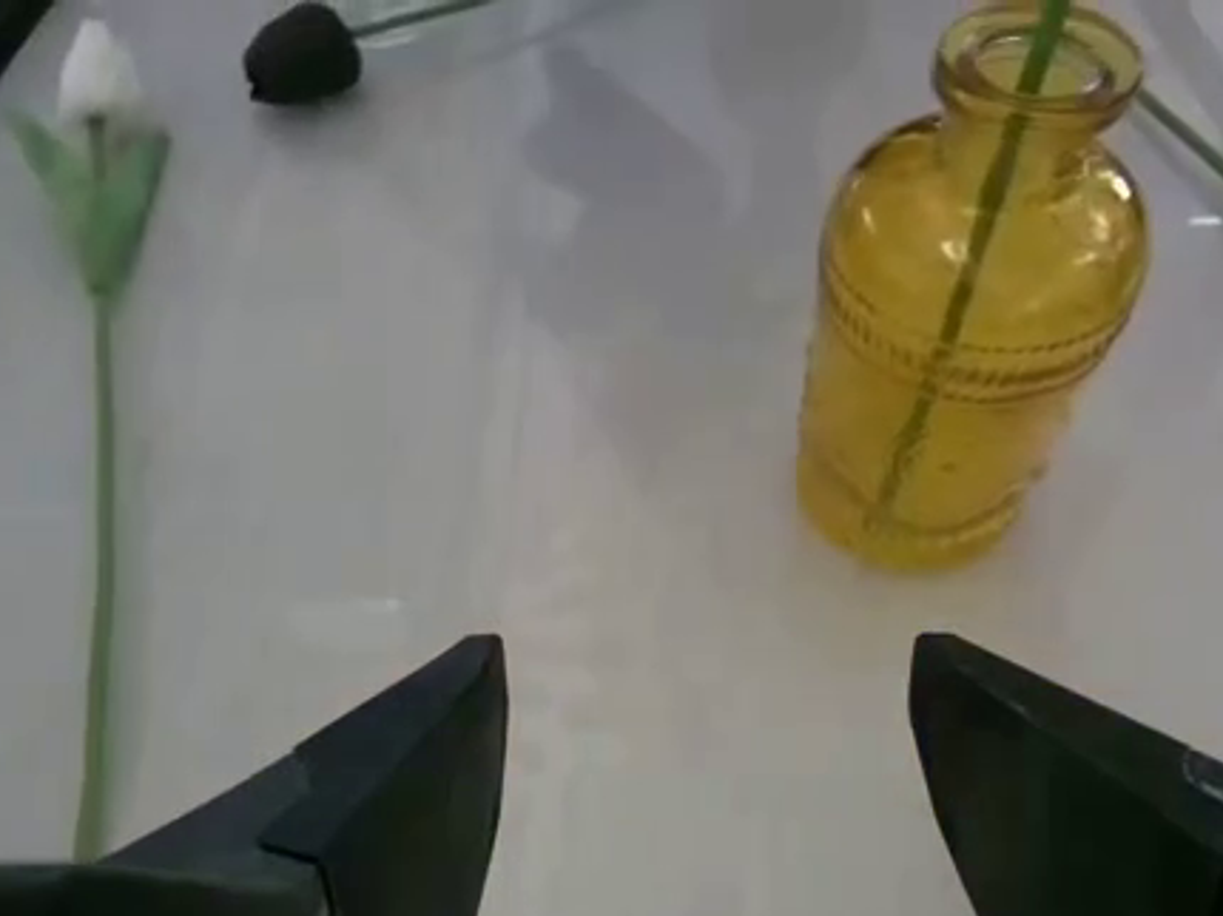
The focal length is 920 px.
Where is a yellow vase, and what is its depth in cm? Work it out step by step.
Position in the image: (976, 285)
Opposite edges: (832, 205), (1104, 354)
Size in the image = √((1104 − 832)² + (354 − 205)²) = 310 px
Real size ≈ 6.3 cm
Distance from the camera = focal length × real size / size in the image = 920 × 6.3 / 310 = 18.7 cm
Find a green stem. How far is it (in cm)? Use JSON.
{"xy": [1016, 118], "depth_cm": 16.4}
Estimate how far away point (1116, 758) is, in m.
0.07
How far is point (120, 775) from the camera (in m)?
0.23
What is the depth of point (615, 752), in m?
0.23
